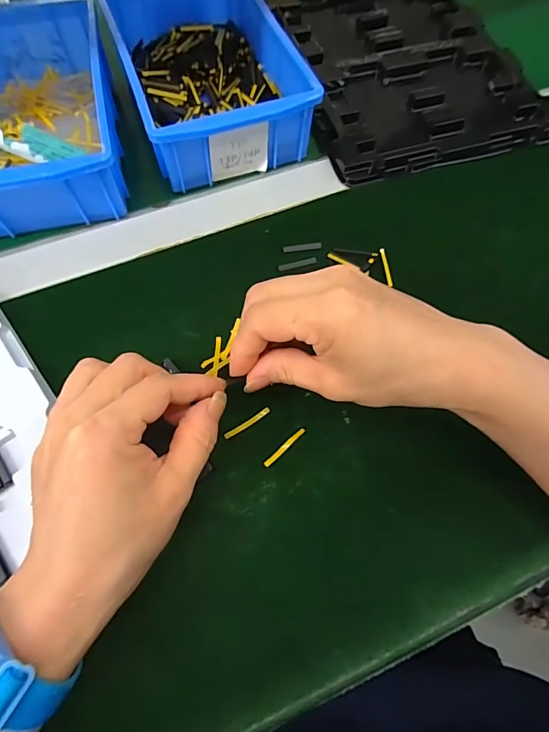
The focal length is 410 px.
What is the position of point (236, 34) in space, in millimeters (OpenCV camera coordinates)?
(-37, -322, 389)

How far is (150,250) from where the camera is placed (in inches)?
12.53

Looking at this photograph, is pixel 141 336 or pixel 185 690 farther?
pixel 141 336

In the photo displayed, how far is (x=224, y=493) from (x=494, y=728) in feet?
0.638

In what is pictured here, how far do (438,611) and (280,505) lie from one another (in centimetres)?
10.2

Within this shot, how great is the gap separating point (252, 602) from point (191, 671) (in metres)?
0.043

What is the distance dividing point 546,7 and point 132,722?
2.870 feet

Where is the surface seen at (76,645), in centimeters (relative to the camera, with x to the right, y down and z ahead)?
(-8.2, 11.5, 17.1)

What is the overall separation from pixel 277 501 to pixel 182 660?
0.093 meters

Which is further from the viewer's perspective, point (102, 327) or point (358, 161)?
point (358, 161)

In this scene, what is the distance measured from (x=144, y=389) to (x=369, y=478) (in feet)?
0.487

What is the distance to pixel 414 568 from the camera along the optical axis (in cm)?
23.7

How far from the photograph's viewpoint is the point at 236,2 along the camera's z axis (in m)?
0.388

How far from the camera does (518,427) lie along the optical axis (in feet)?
0.647

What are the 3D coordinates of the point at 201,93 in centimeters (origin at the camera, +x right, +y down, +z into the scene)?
(-6.8, -25.2, 37.2)

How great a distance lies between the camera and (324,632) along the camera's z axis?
223 mm

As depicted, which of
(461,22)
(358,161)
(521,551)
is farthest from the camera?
(461,22)

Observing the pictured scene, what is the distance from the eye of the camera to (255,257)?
0.317 metres

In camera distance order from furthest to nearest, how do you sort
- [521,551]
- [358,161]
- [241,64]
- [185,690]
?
[241,64] > [358,161] > [521,551] > [185,690]

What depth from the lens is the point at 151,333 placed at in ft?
0.952

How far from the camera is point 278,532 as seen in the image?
241 millimetres

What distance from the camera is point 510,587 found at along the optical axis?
9.27 inches

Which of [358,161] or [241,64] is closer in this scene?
[358,161]
